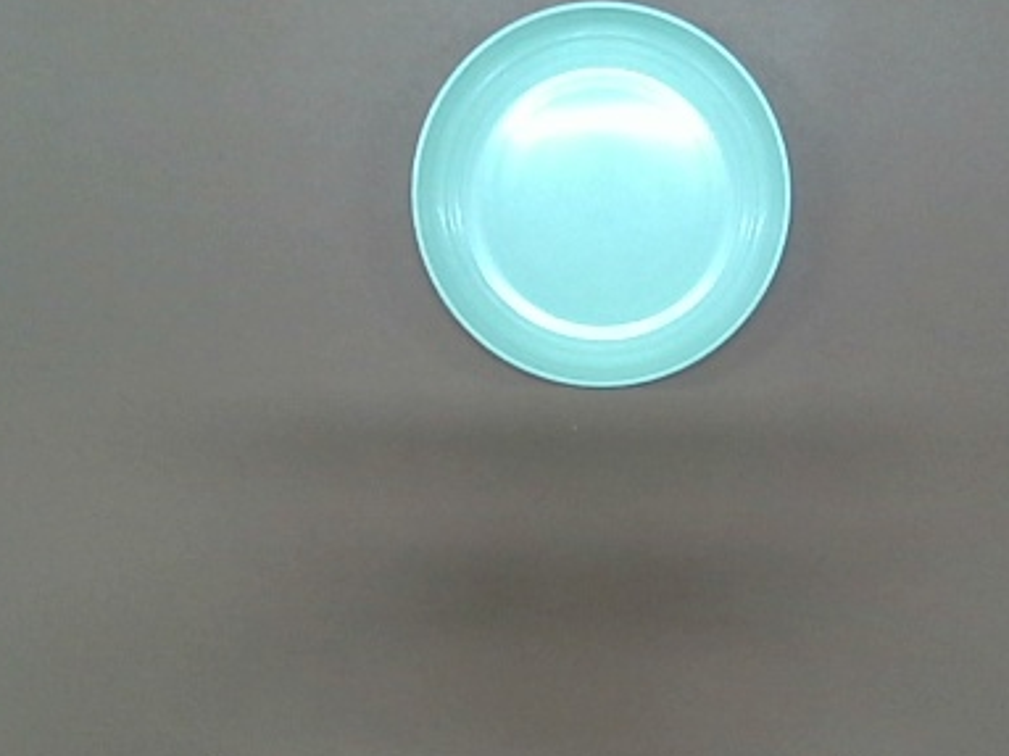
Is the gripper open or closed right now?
Can't tell, no gripper in view
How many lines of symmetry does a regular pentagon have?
Five
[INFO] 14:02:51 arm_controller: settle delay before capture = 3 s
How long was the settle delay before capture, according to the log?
The log gives a settle delay of 3 s.
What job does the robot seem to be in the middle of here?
Unclear, no action is visible
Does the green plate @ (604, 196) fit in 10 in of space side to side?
yes
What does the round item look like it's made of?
It looks like shiny plastic or glazed ceramic, but it's hard to be sure which.
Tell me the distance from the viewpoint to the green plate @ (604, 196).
I'd say 21.6 in.
